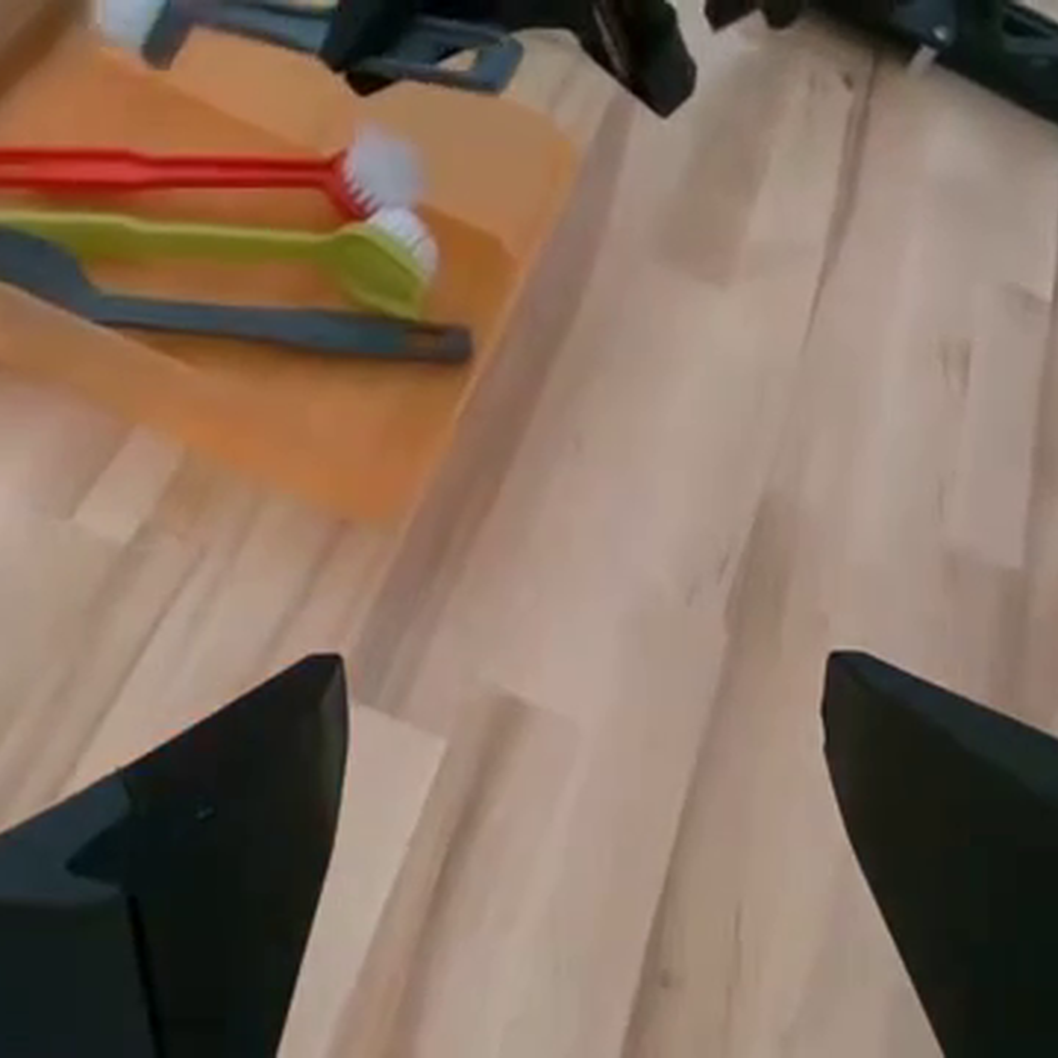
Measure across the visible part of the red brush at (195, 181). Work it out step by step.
Physical size ≈ 17.4 cm
Opposite edges: (1, 190), (415, 172)
Size in the image = √((415 - 1)² + (190 - 172)²) = 414 px
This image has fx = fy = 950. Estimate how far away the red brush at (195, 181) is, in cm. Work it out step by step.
Distance from the camera = focal length · physical size / size in the image = 950 · 17.4 / 414 = 39.9 cm
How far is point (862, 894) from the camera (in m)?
0.366
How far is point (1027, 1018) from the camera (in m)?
0.073
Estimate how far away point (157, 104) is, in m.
0.436
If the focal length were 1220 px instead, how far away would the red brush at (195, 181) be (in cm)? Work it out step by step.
Distance from the camera = focal length · physical size / size in the image = 1220 · 17.4 / 414 = 51.3 cm
